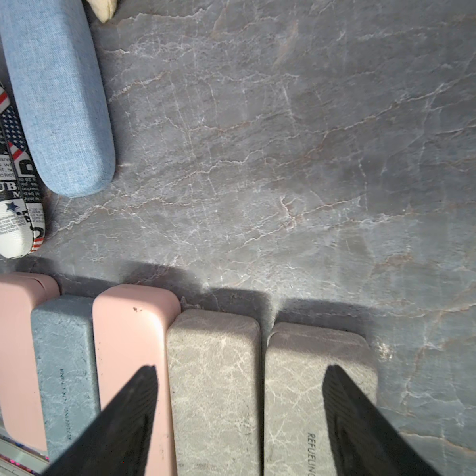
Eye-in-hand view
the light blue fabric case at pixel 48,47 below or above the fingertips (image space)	above
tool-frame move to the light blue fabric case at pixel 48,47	left: 131 millimetres, up: 112 millimetres, forward: 153 millimetres
